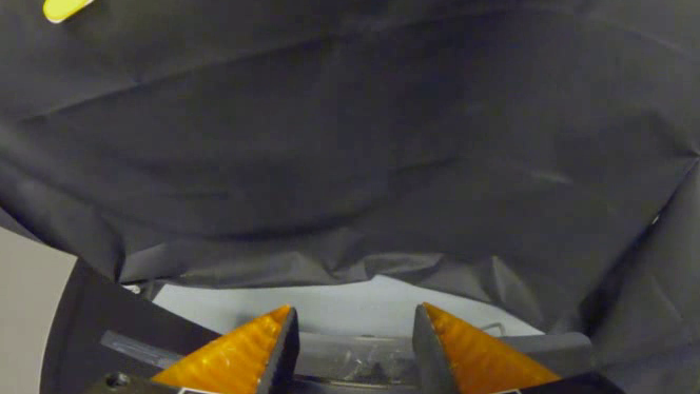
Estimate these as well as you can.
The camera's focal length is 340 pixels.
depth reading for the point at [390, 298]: 118.5 cm
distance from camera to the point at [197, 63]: 40.4 cm
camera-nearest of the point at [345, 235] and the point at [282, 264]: the point at [345, 235]
